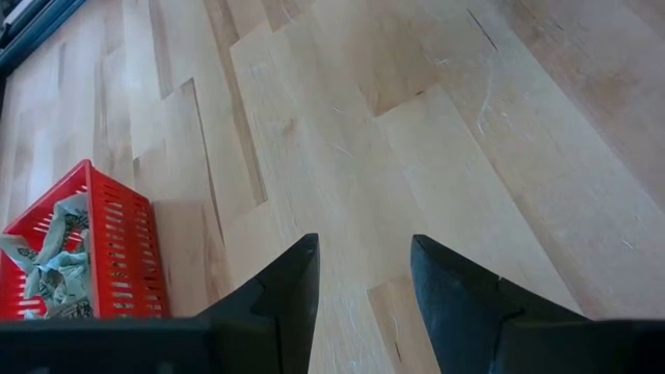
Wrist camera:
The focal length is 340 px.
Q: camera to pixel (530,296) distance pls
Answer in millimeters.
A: 66 millimetres
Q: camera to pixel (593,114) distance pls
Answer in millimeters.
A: 155 millimetres
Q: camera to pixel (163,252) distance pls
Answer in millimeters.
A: 260 millimetres
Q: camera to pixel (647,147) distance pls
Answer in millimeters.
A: 143 millimetres
